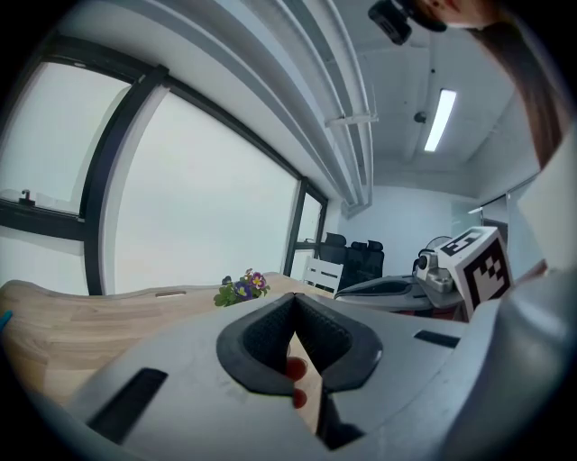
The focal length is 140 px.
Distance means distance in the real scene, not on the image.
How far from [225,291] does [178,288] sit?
0.312 metres

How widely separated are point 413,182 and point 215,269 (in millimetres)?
3871

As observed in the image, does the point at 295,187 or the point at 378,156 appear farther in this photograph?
the point at 378,156

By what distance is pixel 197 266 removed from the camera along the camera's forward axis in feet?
2.643

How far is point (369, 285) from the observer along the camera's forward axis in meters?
0.154

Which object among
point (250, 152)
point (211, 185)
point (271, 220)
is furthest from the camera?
point (271, 220)

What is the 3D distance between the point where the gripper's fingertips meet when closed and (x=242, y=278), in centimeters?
39.1

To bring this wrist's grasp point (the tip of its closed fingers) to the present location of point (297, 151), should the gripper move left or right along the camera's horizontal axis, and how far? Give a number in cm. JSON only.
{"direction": "right", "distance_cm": 6.1}

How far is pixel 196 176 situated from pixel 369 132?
1362 mm

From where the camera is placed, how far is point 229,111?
2.319 feet

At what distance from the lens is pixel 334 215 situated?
2.274m

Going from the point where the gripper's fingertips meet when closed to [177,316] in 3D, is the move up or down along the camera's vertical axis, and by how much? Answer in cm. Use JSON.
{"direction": "down", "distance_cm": 21.0}

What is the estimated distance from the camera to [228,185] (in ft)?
3.014

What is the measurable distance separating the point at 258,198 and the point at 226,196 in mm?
313

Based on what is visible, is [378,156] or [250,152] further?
[378,156]

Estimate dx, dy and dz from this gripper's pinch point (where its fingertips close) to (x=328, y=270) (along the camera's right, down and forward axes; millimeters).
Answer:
(344, 330, 1082)

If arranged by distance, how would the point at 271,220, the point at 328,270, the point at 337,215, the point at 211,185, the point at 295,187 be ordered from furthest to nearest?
the point at 337,215 → the point at 295,187 → the point at 271,220 → the point at 328,270 → the point at 211,185

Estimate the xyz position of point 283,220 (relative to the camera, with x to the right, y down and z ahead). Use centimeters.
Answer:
(-7.6, -10.1, 152.9)

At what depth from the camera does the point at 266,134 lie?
0.946m

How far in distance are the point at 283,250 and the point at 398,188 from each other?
292.5cm

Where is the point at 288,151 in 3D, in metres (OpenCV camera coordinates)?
(-0.020, -0.716, 1.154)

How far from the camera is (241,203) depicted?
1036mm

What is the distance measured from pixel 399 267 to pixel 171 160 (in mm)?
3641

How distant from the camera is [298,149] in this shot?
107.4 cm

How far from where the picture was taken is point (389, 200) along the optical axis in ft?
8.590

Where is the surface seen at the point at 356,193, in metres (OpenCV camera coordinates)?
(1.241, -0.674, 2.352)

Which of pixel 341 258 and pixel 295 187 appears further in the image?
pixel 341 258
